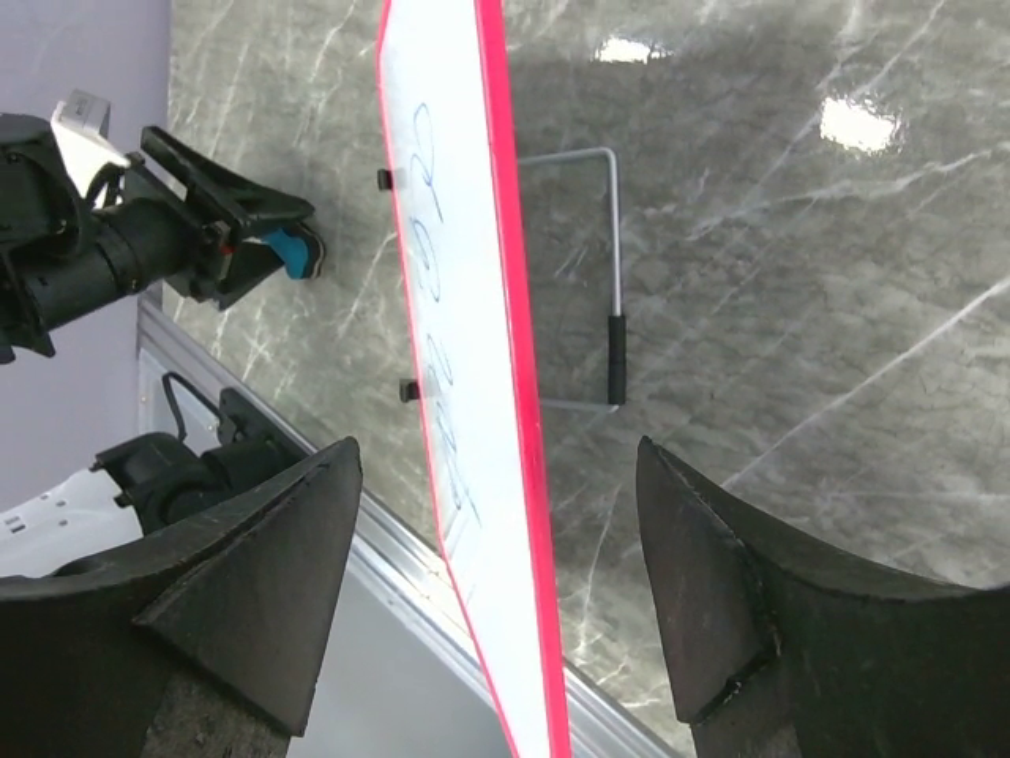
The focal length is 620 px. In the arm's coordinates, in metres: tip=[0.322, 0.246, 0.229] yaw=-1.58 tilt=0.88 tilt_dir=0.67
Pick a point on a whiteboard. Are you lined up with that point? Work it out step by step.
Whiteboard: pixel (444, 62)
Where the gripper would land if lowered vertically: (770, 335)
Offset right in the picture ≈ -0.058 m
Offset up in the picture ≈ 0.103 m
Picture right, in the arm's axes = (cos(yaw), sin(yaw)) = (cos(-1.58), sin(-1.58)) = (-0.009, -1.000)
Picture up, in the arm's axes = (-sin(yaw), cos(yaw)) = (1.000, -0.009)
Move = offset right × picture right + offset up × picture up = -0.058 × (-0.009, -1.000) + 0.103 × (1.000, -0.009) = (0.104, 0.057) m
New position = tip + move = (0.322, 0.246) + (0.104, 0.057) = (0.426, 0.303) m
Distance to move = √(0.104² + 0.057²) = 0.119 m
Lined up (within 0.02 m)? 0.119 ≥ 0.02, so no
